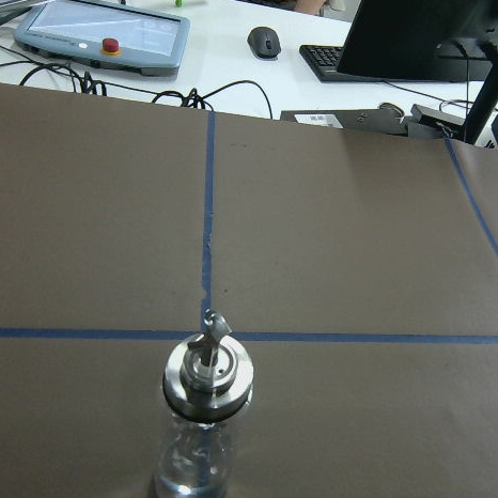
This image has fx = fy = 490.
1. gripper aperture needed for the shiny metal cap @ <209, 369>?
~0.05 m.
